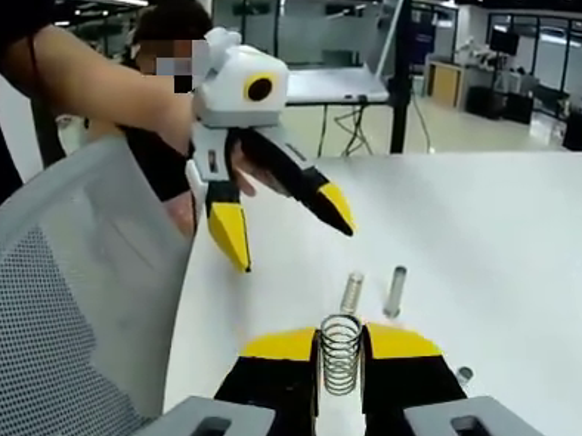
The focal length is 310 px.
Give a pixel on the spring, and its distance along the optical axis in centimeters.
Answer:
(341, 373), 11.6 centimeters

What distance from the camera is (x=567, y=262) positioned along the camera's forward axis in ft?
1.021

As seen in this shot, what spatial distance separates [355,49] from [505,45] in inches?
102.55

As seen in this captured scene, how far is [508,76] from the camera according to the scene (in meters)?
3.811

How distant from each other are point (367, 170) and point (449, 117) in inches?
166.79

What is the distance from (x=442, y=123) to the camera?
3.700 meters

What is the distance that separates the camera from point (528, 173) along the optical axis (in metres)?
0.571

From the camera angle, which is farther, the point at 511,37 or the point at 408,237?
the point at 511,37

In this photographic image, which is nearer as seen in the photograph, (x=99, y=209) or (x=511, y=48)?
(x=99, y=209)

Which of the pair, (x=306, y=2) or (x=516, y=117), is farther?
(x=306, y=2)

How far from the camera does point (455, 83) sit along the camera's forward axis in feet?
13.585

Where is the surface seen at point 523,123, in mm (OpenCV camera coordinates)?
(3755, -1486, 3891)

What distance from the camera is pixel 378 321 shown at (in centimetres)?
28.6

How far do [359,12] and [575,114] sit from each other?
155.95 inches

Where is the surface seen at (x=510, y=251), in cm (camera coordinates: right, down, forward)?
(29.6, 5.3, 35.1)

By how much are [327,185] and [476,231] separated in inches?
11.12

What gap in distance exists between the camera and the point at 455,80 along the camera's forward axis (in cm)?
411.0

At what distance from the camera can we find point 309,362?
8.6 cm
